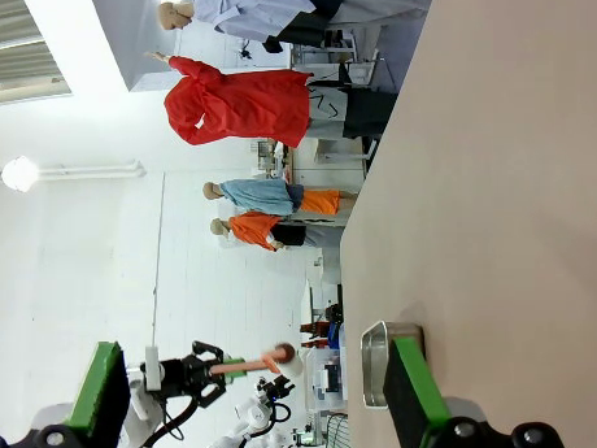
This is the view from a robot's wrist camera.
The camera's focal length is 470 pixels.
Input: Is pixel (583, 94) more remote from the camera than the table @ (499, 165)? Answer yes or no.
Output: No.
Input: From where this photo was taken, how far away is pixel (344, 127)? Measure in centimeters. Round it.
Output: Somewhere near 297cm.
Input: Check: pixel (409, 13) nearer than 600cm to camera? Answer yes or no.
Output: Yes.
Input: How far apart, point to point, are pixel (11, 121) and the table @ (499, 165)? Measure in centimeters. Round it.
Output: About 520cm.
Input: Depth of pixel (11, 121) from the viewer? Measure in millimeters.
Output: Maybe 4326mm.
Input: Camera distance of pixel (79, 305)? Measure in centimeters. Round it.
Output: Maybe 452cm.
